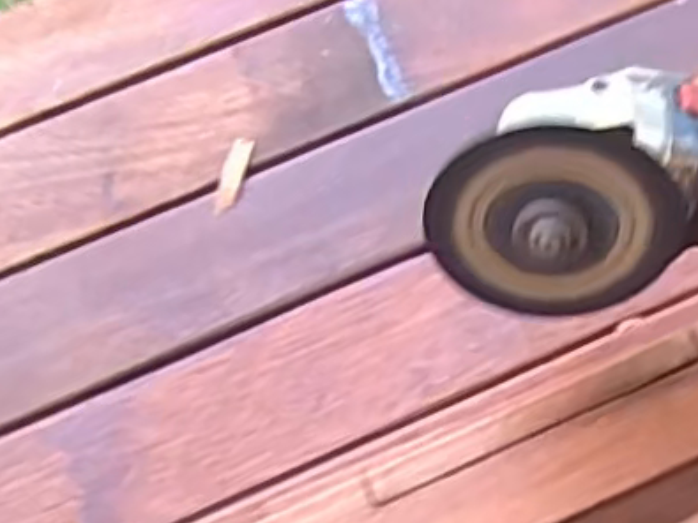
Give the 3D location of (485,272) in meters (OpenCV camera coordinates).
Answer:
(0.058, 0.005, 0.420)

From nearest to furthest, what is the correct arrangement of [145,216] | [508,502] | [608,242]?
1. [608,242]
2. [508,502]
3. [145,216]

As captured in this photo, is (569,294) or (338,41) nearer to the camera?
(569,294)

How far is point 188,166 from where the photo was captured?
643mm

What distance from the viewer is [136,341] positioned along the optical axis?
60.4 cm

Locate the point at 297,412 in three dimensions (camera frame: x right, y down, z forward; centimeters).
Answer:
(-3.0, 8.8, 58.1)

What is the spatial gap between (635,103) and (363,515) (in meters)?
0.262

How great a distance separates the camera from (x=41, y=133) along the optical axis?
2.168ft

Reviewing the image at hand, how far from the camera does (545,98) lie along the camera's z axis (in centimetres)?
41.9

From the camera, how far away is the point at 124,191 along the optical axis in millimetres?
639

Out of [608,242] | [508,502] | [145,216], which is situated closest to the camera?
[608,242]

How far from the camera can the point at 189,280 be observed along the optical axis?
2.007 feet

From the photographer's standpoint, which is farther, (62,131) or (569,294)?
(62,131)

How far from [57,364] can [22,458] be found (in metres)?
0.058

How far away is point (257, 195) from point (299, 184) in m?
0.028

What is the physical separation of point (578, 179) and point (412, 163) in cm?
25.3

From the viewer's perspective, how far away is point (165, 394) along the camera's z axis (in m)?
0.590

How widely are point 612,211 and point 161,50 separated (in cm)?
38.7

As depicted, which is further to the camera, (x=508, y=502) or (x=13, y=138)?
(x=13, y=138)

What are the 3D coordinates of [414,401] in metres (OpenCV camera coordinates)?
(0.038, 0.082, 0.577)

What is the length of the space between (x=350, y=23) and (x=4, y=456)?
34.9cm

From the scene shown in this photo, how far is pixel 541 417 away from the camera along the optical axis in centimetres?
54.2

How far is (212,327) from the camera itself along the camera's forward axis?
602 mm
